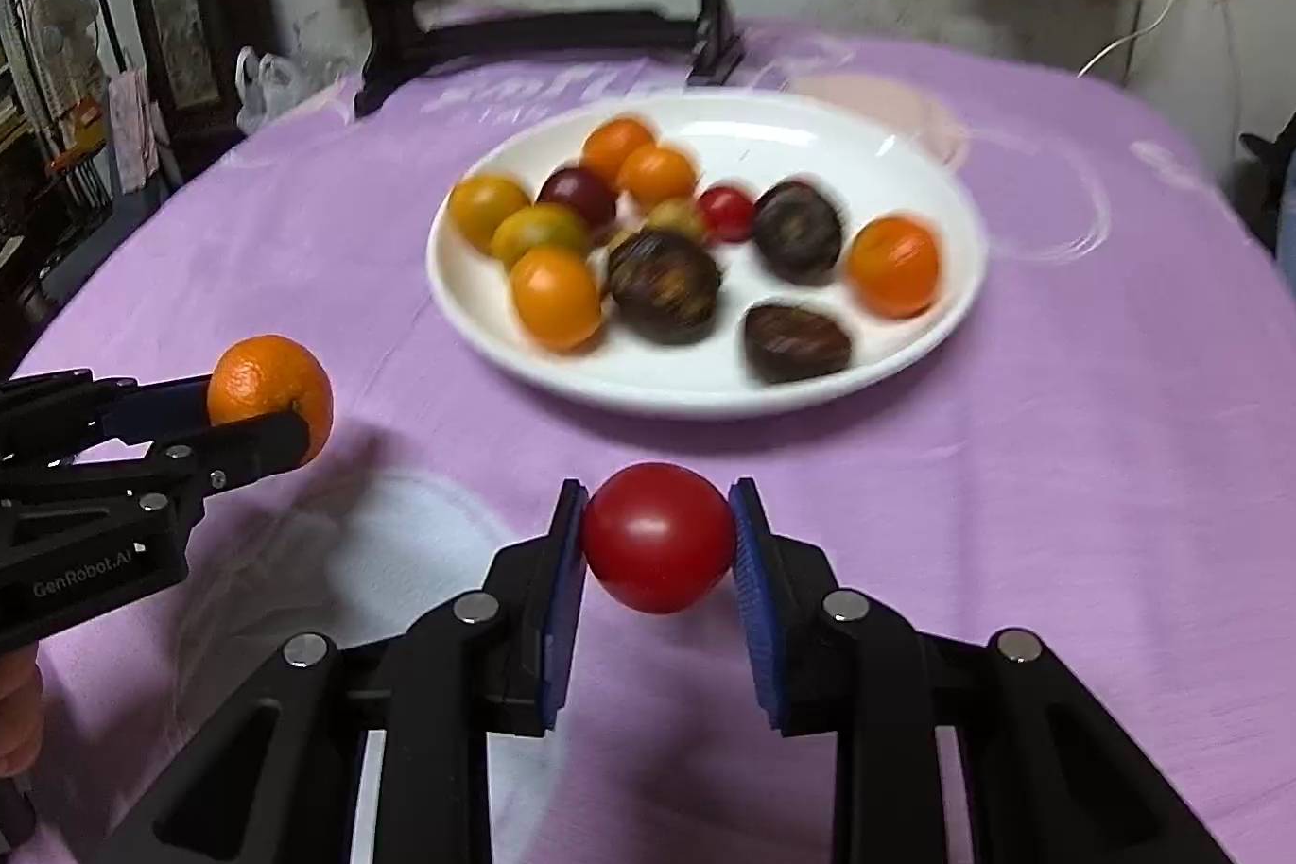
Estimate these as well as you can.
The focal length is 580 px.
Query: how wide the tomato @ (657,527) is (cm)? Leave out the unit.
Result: 3
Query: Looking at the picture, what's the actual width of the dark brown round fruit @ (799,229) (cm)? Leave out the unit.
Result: 4
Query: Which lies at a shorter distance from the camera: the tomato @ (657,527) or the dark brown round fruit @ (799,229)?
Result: tomato
